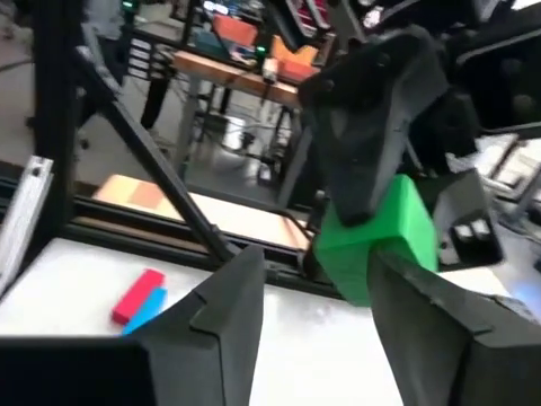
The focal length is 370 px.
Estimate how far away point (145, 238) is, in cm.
50.0
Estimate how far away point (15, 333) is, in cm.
34.0
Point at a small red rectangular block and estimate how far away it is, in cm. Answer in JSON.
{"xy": [149, 281], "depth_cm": 42.4}
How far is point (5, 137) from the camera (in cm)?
217.7
